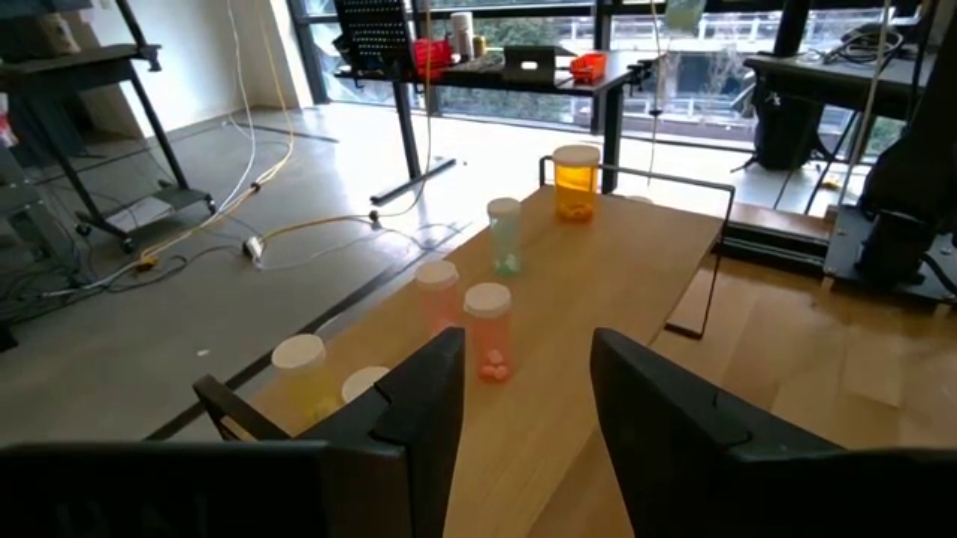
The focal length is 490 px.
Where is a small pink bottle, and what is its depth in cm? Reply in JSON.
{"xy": [486, 296], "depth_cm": 29.5}
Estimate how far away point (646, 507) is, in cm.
7.7
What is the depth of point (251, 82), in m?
4.705
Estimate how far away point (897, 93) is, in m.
0.785
